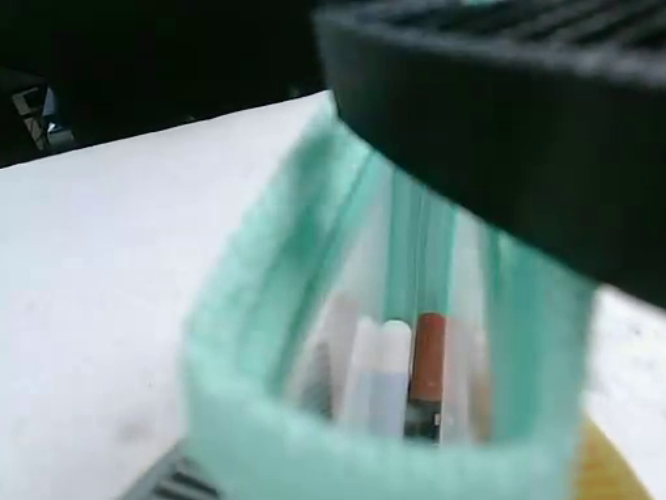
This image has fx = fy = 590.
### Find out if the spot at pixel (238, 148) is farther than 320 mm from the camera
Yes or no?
yes

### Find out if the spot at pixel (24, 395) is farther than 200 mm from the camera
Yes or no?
yes

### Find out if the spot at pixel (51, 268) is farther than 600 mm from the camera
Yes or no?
no

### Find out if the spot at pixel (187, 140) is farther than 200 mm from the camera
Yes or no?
yes

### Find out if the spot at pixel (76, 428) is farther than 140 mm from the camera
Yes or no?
yes

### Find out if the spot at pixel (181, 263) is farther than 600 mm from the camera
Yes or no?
no

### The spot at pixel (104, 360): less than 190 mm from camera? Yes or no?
no

